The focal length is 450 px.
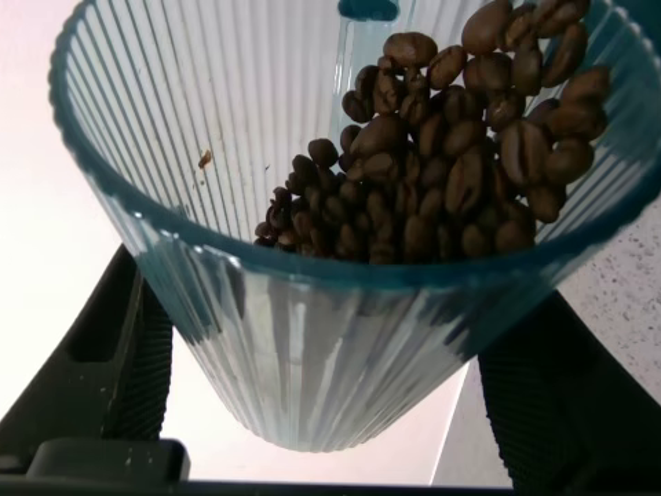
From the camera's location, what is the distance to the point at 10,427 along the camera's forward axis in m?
0.062

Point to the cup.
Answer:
[302,360]

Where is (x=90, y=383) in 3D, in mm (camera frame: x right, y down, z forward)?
(-40, 22, 69)

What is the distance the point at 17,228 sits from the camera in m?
0.349

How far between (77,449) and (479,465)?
1.907 ft

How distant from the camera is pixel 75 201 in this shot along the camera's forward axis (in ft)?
1.129

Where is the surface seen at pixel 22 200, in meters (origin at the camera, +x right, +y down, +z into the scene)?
(-0.253, -0.039, 0.337)

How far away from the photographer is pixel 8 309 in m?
0.391

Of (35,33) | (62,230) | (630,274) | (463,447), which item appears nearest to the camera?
(630,274)

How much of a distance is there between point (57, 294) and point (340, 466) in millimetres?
458

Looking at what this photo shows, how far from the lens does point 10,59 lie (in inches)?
11.02

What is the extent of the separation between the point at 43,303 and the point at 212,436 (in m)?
0.245

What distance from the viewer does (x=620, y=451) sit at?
7.2 centimetres

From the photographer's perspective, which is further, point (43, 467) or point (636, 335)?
point (636, 335)

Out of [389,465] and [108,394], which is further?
[389,465]

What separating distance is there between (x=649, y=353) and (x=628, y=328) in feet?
0.049

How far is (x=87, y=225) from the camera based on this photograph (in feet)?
1.171

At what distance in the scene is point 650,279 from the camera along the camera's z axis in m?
0.229
